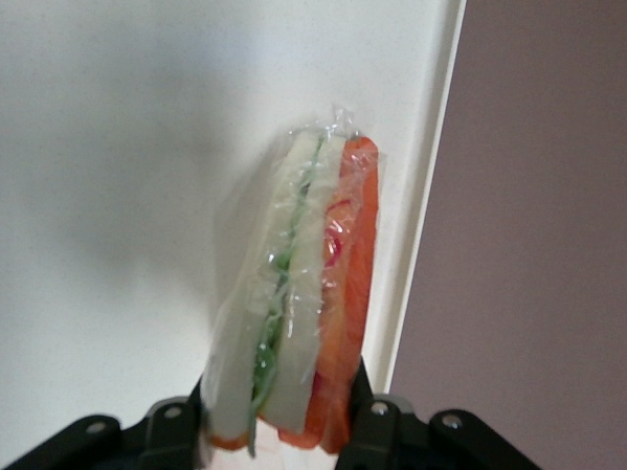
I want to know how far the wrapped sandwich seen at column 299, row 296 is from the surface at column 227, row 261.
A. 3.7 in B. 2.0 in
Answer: A
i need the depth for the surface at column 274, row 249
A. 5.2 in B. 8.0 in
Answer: A
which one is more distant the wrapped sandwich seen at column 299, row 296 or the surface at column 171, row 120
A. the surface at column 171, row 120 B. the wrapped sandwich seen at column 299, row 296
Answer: A
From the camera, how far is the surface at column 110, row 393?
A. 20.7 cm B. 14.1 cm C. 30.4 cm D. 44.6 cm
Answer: A
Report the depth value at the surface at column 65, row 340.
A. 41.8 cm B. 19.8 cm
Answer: B
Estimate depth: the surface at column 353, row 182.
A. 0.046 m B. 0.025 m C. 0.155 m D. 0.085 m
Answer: C
